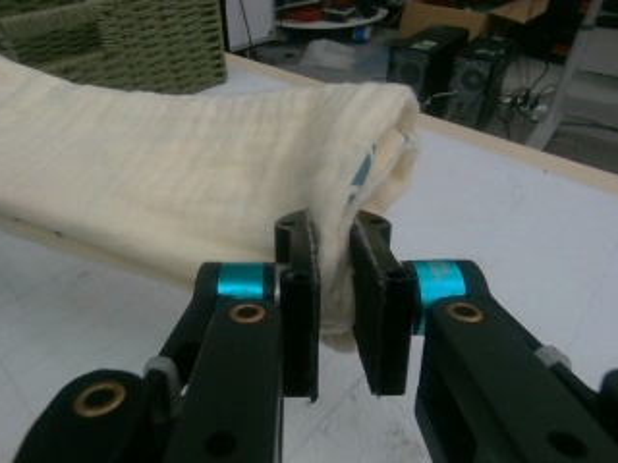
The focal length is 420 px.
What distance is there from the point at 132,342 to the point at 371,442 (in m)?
0.141

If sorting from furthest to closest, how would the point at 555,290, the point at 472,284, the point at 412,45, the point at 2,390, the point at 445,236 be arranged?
the point at 412,45 > the point at 445,236 > the point at 555,290 > the point at 2,390 > the point at 472,284

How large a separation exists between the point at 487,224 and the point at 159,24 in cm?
39.3

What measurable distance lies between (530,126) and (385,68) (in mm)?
941

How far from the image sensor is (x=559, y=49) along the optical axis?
247.6 centimetres

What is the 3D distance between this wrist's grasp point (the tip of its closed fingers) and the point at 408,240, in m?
0.208

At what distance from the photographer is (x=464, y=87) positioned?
5.373ft

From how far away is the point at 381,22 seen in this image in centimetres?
315.0

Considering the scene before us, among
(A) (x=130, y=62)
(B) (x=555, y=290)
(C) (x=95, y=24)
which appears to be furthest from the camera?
(A) (x=130, y=62)

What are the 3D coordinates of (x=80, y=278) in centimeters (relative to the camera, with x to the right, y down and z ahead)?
(-15.5, 3.2, 27.4)

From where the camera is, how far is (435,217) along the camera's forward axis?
0.331 m

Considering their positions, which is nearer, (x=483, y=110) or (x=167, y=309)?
(x=167, y=309)

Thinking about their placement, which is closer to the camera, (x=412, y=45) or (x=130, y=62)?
(x=130, y=62)

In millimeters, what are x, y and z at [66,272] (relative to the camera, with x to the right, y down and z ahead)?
(-166, 29, 278)

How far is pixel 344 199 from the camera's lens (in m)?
0.097

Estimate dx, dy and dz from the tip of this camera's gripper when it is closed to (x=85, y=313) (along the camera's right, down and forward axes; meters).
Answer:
(-0.141, 0.045, 0.139)

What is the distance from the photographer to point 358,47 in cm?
280.3

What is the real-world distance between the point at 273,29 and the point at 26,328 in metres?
2.585

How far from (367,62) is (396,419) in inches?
103.85

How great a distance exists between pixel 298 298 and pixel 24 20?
42.8 cm

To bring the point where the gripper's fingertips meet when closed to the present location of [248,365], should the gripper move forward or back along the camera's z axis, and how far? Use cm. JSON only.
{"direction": "back", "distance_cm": 5.8}

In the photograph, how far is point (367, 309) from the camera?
0.282 feet

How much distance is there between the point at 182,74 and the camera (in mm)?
495

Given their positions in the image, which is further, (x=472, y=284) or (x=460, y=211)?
(x=460, y=211)

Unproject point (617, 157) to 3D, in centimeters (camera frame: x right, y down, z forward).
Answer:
(120.6, -29.2, 170.7)

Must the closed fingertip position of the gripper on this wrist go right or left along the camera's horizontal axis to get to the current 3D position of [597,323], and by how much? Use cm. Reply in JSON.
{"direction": "right", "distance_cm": 16.7}

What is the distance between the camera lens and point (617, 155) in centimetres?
171.5
